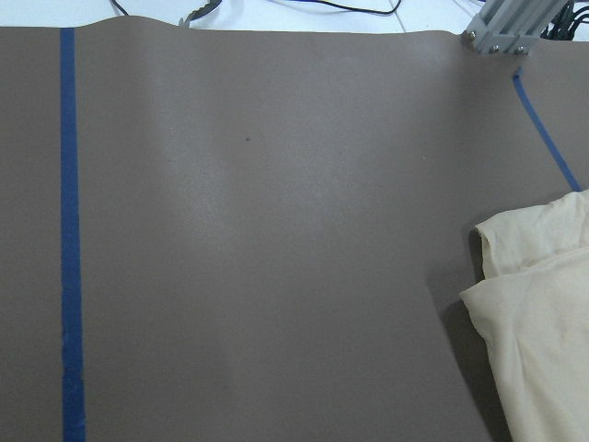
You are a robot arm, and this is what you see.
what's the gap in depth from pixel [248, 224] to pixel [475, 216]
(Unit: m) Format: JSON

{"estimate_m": 0.048}

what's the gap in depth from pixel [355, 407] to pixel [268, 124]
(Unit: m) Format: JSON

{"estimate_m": 0.082}

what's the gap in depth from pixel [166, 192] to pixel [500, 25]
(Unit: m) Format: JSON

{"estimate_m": 0.118}

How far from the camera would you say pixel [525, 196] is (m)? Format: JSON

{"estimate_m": 0.352}

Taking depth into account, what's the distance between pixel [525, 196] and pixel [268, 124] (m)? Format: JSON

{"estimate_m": 0.219}

